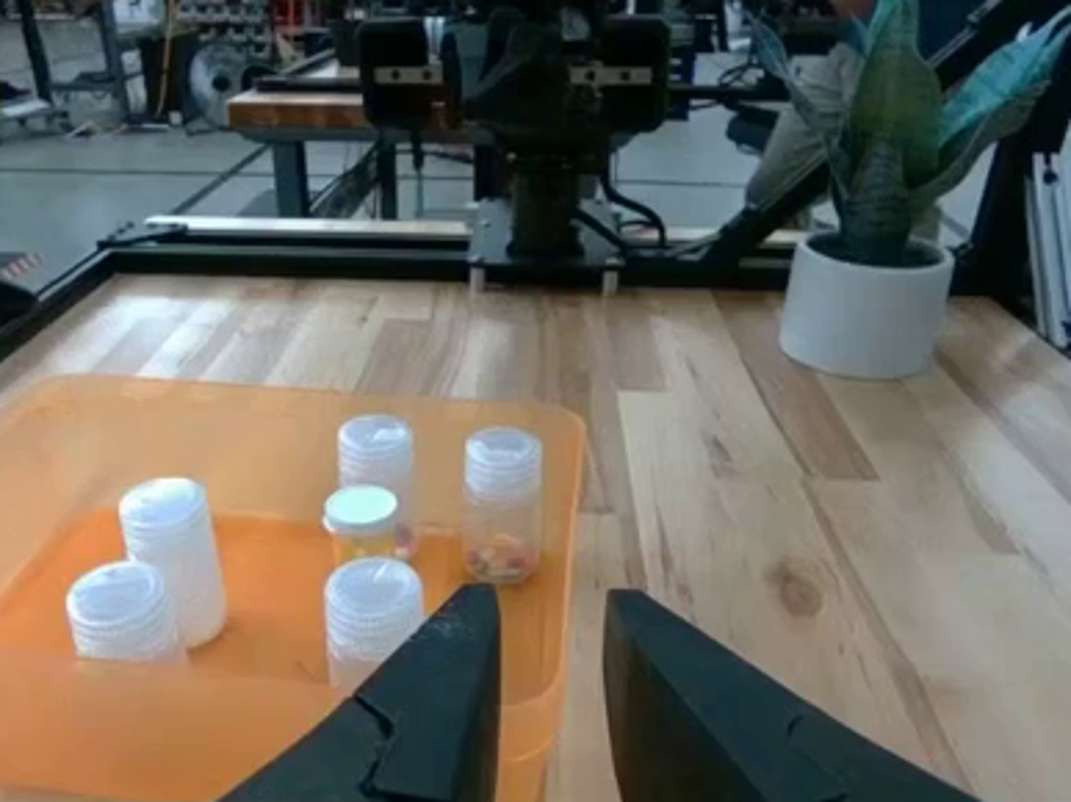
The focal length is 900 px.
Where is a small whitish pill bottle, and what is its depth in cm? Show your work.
Location: (502, 485)
Edge pixels: (502, 430), (502, 582)
Apparent size = 582 - 430 = 152 px
Real size ≈ 6.7 cm
Depth = focal length · real size / apparent size = 900 · 6.7 / 152 = 39.7 cm
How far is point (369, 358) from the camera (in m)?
0.612
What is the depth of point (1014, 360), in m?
0.611
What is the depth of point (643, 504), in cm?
45.0
